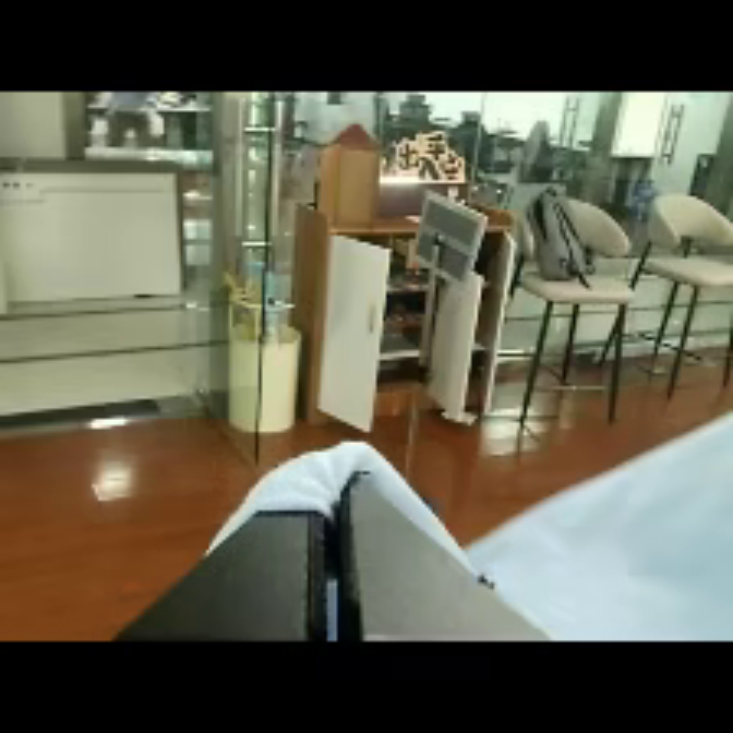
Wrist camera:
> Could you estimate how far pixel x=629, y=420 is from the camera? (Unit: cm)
291 cm
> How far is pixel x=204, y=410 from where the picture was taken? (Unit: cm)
275 cm
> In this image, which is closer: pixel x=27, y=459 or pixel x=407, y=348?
pixel x=27, y=459
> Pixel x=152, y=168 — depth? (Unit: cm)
257 cm
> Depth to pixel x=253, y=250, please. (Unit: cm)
249 cm
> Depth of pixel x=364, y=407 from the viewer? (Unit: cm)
256 cm
